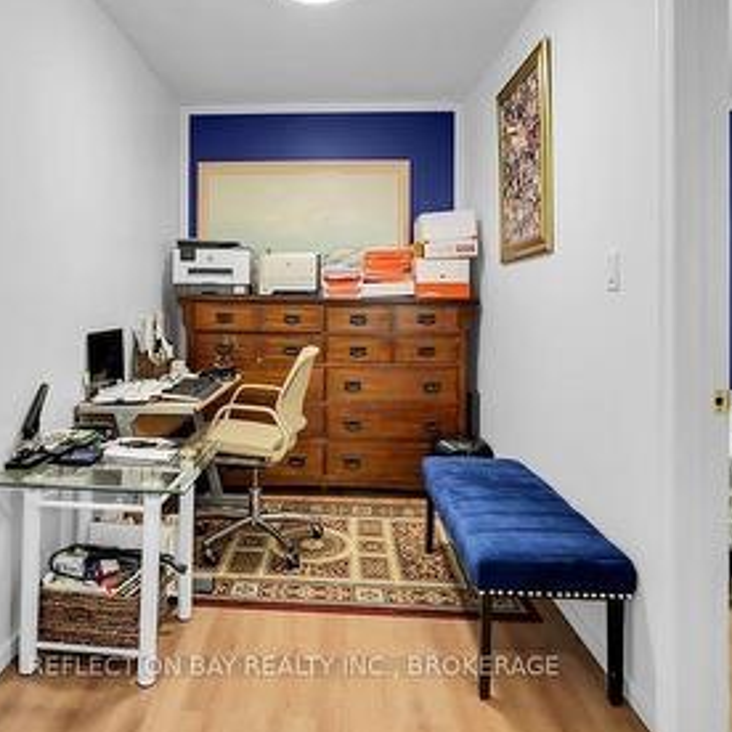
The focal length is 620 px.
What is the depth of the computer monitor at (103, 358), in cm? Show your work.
Edge pixels: (105, 329), (107, 386)
Actual size ≈ 26.3 cm
Size in pixels = √((107 − 105)² + (386 − 329)²) = 57 px
Distance = focal length × actual size ÷ size in pixels = 620 × 26.3 ÷ 57 = 286.1 cm
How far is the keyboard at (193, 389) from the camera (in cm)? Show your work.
Edge pixels: (164, 390), (232, 383)
Actual size ≈ 33.5 cm
Size in pixels = √((232 − 164)² + (390 − 383)²) = 68 px
Distance = focal length × actual size ÷ size in pixels = 620 × 33.5 ÷ 68 = 305.4 cm
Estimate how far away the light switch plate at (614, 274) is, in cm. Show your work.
Edge pixels: (613, 251), (613, 292)
Actual size ≈ 13.0 cm
Size in pixels = 292 − 251 = 41 px
Distance = focal length × actual size ÷ size in pixels = 620 × 13.0 ÷ 41 = 196.6 cm
